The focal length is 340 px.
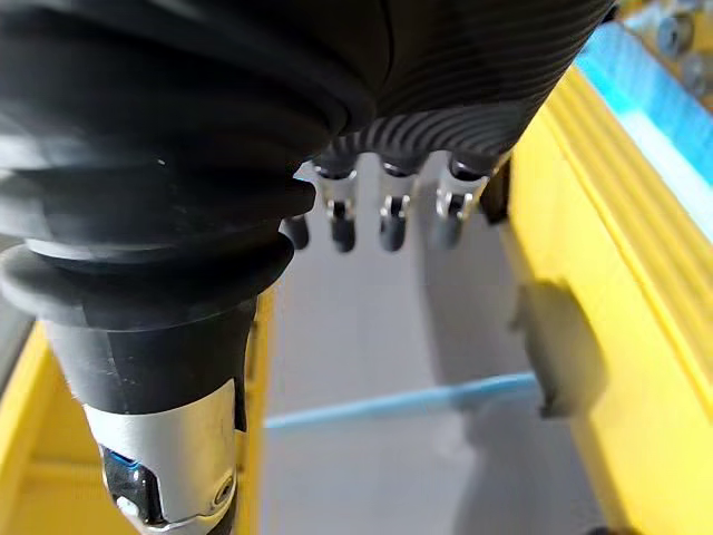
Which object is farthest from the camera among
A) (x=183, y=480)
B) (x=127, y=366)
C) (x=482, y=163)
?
(x=482, y=163)

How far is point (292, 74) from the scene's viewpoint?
0.049 meters

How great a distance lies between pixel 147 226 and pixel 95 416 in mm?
49

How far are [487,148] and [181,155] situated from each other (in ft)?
0.322

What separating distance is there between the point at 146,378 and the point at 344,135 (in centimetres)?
6.8

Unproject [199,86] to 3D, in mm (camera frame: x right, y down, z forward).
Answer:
(-19, -24, 43)

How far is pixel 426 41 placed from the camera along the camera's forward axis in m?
0.061

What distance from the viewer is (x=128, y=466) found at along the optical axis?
0.247 feet

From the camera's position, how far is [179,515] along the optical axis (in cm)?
8.7

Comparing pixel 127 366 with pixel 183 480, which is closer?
pixel 127 366

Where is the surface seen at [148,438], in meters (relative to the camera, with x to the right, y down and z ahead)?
(-0.042, 0.033, 0.070)

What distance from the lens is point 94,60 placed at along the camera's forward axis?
0.037 meters

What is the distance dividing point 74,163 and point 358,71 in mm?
43

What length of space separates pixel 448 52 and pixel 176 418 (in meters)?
0.092

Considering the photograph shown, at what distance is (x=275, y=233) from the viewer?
68 mm

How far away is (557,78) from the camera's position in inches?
3.34

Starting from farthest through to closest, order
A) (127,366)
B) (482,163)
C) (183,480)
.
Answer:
(482,163) → (183,480) → (127,366)

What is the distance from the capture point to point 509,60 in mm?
72

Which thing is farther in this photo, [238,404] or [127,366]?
[238,404]

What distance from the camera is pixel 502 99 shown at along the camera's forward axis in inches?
3.49

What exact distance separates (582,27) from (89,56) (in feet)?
0.272

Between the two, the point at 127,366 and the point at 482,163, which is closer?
the point at 127,366

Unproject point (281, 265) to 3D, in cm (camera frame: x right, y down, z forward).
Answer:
(-1.4, -0.3, 6.9)
